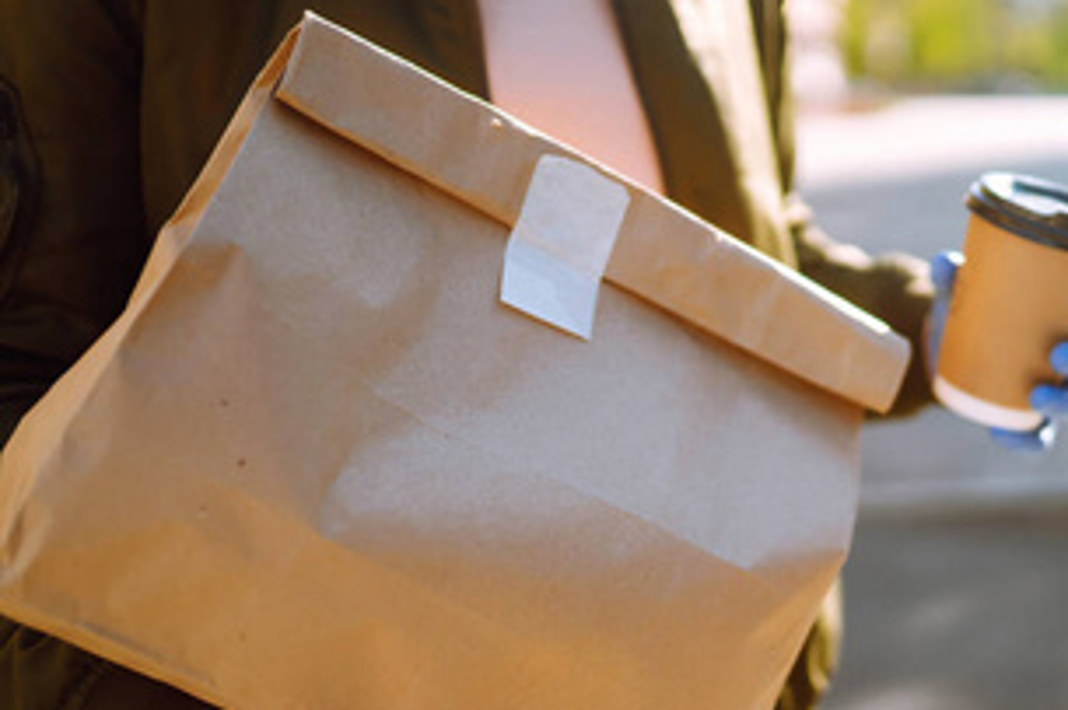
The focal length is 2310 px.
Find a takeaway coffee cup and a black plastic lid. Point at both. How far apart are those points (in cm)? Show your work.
Takeaway coffee cup: at (1024, 292), depth ≈ 111.9 cm
Black plastic lid: at (1052, 215), depth ≈ 110.8 cm
Difference in the image plane ≈ 3.8 cm
Depth difference = 111.9 − 110.8 = 1.1 cm
Straight-line distance = √(difference in the image plane² + depth difference²) = √(3.8² + 1.1²) = 4.0 cm
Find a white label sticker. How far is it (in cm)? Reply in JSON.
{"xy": [562, 243], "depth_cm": 89.0}
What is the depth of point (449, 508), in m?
0.86
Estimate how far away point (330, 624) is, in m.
0.85
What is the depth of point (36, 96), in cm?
94.0
